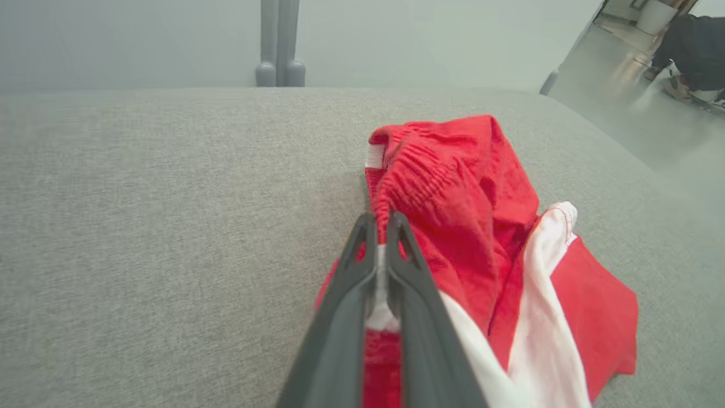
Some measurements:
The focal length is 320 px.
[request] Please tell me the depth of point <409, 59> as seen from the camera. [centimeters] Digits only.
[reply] 75.8
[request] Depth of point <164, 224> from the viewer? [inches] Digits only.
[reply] 7.5
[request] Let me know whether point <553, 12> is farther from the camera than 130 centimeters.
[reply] no
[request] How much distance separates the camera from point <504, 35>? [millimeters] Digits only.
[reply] 829
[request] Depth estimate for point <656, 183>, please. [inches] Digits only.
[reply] 16.1
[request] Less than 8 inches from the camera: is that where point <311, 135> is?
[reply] no
